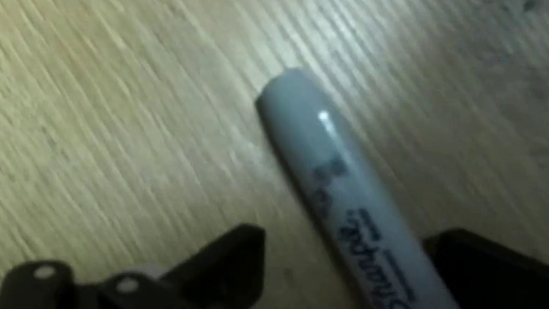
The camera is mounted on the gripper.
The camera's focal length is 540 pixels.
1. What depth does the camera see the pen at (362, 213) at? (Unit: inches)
About 5.5 inches.
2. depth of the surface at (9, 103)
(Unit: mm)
Its depth is about 147 millimetres.
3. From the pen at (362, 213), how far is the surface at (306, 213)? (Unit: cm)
Estimated: 1.8 centimetres.
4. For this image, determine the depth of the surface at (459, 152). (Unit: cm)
Approximately 15.7 centimetres.
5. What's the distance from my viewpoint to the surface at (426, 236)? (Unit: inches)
The depth is 6.1 inches.
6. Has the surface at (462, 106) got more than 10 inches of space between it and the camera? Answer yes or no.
no
